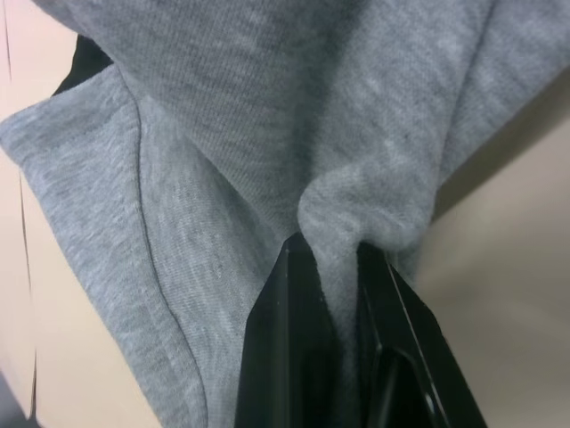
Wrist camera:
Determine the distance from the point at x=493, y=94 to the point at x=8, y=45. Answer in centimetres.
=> ~23.4 cm
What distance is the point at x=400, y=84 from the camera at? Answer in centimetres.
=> ~6.7 cm
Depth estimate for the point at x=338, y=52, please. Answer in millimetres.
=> ~70 mm
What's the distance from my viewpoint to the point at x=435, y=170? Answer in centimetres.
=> ~6.9 cm
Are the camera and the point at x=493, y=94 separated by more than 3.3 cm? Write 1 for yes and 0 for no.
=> 1
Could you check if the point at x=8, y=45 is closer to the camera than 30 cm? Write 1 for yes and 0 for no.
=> 1
